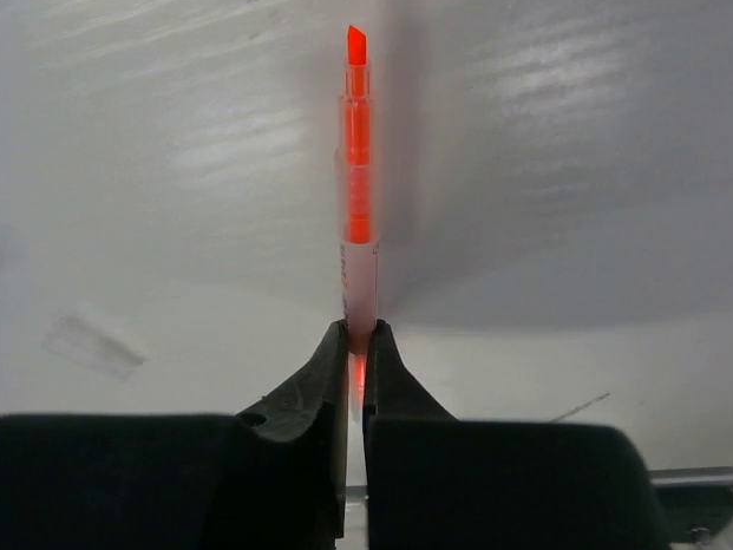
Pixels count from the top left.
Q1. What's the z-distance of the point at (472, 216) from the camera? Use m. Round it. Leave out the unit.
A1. 0.12

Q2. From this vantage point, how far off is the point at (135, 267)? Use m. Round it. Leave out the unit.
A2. 0.15

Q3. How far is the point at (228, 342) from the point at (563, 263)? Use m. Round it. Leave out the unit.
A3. 0.12

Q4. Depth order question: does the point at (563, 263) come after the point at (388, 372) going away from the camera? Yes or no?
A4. yes

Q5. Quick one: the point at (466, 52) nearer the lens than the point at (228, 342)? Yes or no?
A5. yes

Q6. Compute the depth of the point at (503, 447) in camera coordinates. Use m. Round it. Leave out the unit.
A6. 0.03

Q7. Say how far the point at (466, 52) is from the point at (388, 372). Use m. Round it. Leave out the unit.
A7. 0.07

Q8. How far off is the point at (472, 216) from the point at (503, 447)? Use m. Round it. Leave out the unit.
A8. 0.10

